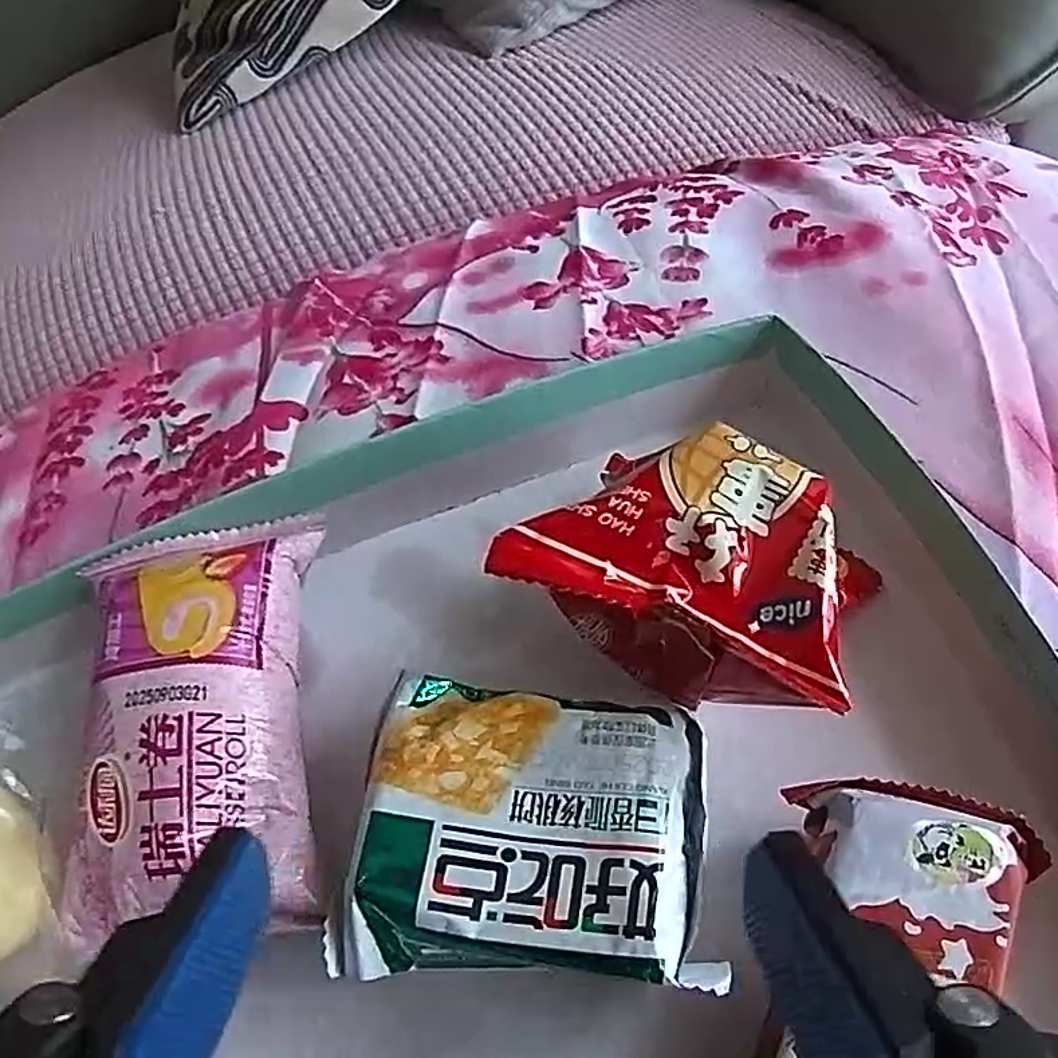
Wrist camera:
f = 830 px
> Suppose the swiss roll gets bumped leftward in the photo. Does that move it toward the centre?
no
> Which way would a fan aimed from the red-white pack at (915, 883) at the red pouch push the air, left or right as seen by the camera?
left
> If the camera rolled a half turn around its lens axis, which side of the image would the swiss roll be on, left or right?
right
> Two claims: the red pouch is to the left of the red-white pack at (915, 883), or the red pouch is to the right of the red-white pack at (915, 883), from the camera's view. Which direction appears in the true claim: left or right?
left
